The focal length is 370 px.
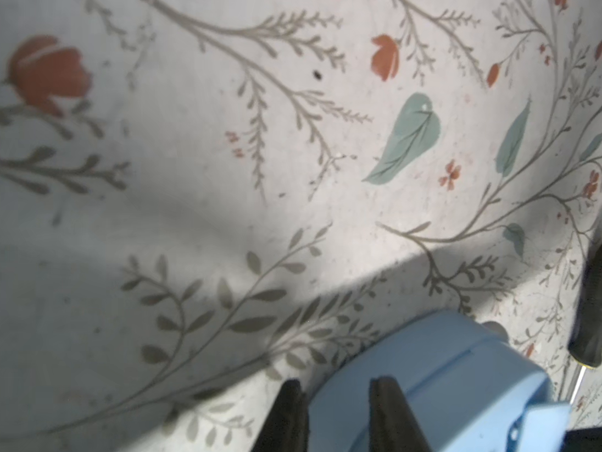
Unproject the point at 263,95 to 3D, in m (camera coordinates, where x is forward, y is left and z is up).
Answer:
(0.084, 0.008, 0.028)

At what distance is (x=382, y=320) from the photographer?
0.128 meters

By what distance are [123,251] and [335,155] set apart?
0.178 feet

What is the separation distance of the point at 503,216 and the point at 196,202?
12.7 cm

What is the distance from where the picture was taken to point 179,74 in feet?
0.245

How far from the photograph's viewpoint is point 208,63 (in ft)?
0.251

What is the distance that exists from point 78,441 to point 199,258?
43 millimetres

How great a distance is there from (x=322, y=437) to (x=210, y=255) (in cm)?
6.0

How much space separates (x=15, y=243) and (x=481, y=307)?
16.1 centimetres

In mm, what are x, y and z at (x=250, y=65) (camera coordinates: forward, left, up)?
(81, 11, 34)

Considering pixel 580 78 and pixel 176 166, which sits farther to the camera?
pixel 580 78

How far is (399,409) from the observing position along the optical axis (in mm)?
83

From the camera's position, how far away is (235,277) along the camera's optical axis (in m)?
0.095

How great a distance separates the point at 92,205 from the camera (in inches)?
2.94

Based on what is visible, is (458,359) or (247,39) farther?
(458,359)

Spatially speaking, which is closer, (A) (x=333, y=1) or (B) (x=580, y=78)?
(A) (x=333, y=1)

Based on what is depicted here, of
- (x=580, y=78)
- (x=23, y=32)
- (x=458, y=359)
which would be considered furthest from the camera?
(x=580, y=78)

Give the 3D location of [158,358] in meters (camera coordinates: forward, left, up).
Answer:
(0.091, 0.032, -0.028)

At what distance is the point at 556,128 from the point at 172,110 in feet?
0.532

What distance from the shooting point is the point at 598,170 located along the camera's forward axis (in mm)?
187

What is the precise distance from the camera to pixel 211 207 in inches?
3.40

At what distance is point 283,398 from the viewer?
0.291 ft

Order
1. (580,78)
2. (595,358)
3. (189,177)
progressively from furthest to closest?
(595,358)
(580,78)
(189,177)
